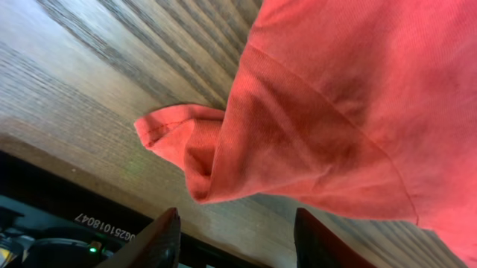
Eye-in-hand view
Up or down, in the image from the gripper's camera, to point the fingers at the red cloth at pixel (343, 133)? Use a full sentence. For the fingers to point right at the red cloth, the wrist-cam view says move up.
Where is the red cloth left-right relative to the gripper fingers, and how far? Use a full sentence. To line the gripper up with the red cloth, it needs to move 2.1 inches to the right.
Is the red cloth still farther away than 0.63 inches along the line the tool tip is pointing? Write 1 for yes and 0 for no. 1
